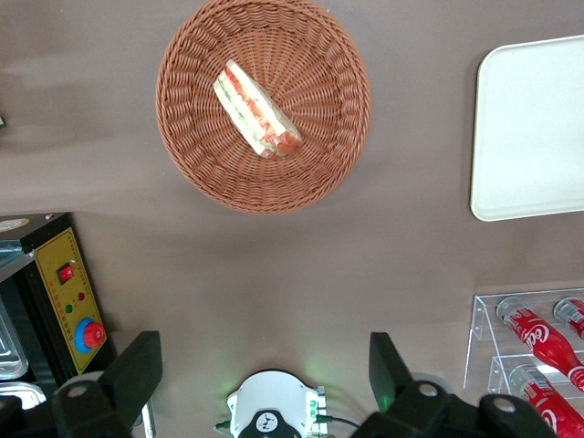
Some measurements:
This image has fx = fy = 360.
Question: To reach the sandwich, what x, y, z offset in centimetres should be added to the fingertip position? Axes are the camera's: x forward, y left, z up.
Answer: [27.3, 3.4, 19.1]

